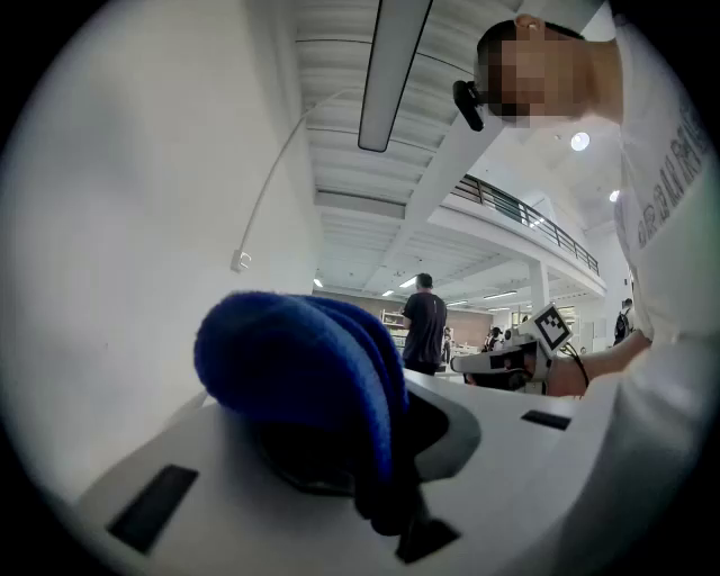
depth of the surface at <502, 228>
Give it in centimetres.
192.8 centimetres

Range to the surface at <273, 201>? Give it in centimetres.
94.1 centimetres

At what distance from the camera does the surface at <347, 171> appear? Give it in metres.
1.535 metres

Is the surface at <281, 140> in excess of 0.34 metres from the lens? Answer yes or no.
yes

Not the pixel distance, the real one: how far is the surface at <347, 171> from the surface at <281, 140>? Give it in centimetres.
86.9 centimetres

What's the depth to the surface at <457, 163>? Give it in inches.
40.4 inches

